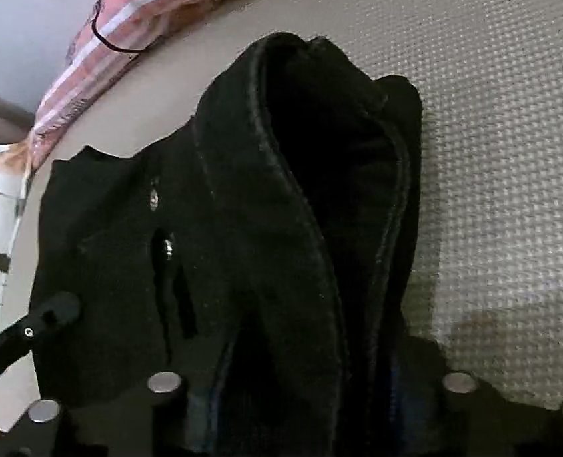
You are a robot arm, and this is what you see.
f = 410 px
Prompt: How far does the camera sit from the black pants seen at <285, 214>? Answer in centimetres. Reply in plain English.
Response: Approximately 8.7 centimetres.

Prompt: Tell me the distance between the camera and the spot at <316, 354>. Answer in centimetres. Reply in plain English.
Response: Approximately 9.4 centimetres.

Prompt: Estimate depth: the spot at <3, 40>. Answer in centimetres. Reply in plain English.
Response: Around 61.4 centimetres.

Prompt: the spot at <62, 3> or the spot at <499, 97> nearer to camera
Reply in plain English.
Response: The spot at <499, 97> is nearer.

Prompt: How much extra distance from the camera does the spot at <59, 231> have compared with the spot at <422, 387>? Answer in centimetres. Reply in plain English.
Response: It's 16.2 centimetres deeper.

